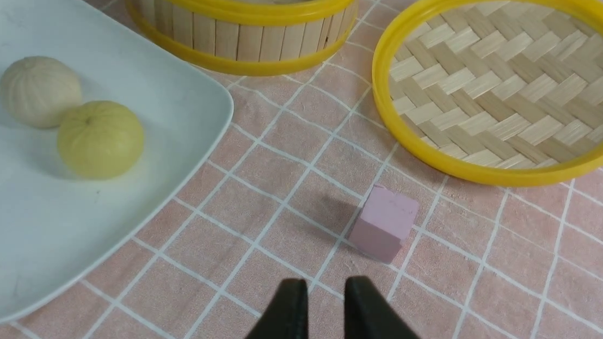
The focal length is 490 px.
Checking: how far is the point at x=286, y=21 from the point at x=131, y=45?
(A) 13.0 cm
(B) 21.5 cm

A

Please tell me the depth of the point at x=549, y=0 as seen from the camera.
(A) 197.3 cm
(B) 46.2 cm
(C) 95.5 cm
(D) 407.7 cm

B

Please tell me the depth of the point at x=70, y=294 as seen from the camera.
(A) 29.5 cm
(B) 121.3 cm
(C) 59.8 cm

A

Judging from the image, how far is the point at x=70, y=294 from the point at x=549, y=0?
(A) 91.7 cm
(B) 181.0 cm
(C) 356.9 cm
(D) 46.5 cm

D

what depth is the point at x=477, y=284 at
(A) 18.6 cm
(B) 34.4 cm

B

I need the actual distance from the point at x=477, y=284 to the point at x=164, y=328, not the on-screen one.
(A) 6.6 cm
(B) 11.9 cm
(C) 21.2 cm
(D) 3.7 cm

C

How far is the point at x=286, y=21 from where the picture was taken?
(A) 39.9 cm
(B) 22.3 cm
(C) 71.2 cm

A

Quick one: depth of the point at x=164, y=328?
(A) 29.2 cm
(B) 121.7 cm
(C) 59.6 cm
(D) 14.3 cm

A

